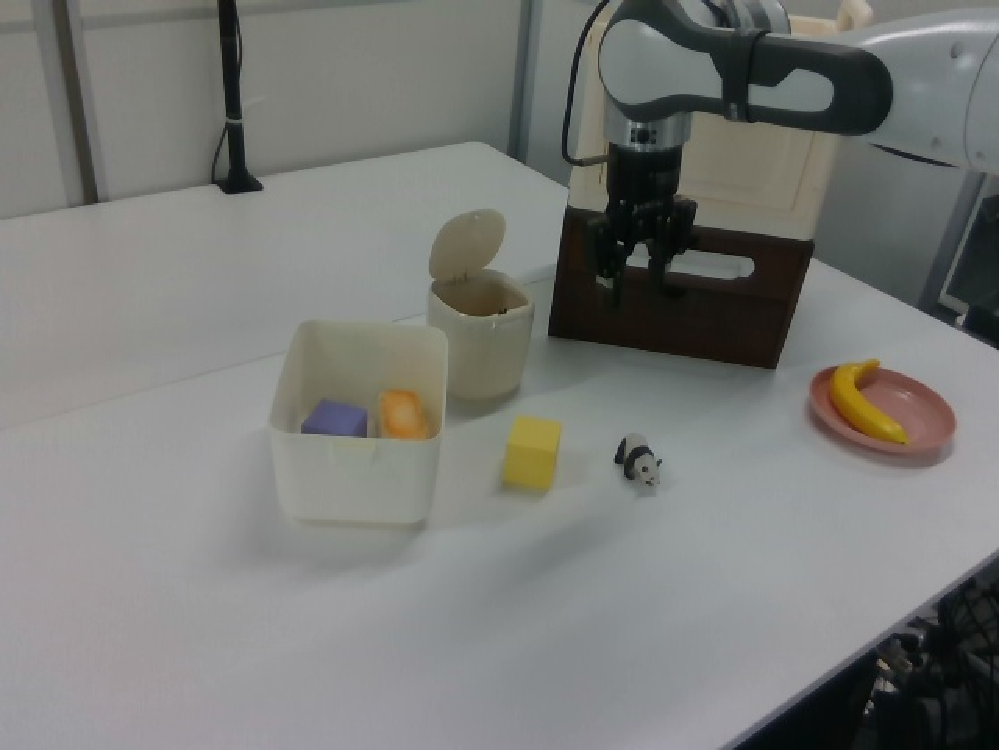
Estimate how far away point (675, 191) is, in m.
0.956
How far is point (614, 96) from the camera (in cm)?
79.9
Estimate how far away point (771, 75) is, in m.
0.692
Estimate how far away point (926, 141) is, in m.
0.662
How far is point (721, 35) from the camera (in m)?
0.717
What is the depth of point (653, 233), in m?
0.998
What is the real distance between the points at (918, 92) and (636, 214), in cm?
35.9
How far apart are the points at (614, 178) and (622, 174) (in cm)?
1.2
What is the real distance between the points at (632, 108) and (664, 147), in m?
0.145
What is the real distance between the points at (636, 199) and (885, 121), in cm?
31.3
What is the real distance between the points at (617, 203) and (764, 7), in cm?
23.3
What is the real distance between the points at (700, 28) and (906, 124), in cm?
17.4
